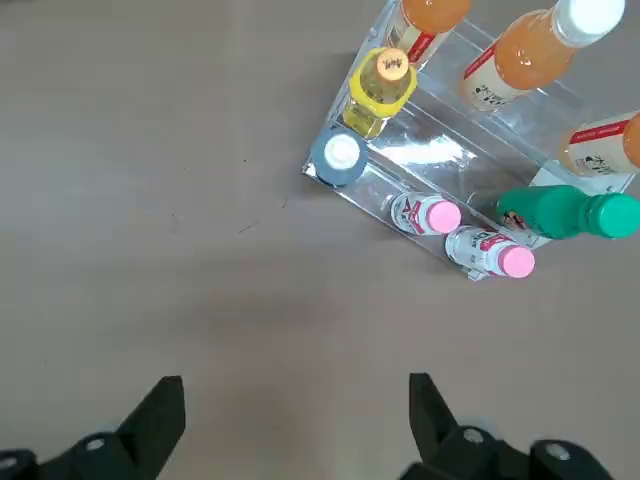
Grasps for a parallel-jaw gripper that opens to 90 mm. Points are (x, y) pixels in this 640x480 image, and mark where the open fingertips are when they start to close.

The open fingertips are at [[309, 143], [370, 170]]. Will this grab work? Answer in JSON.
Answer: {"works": true}

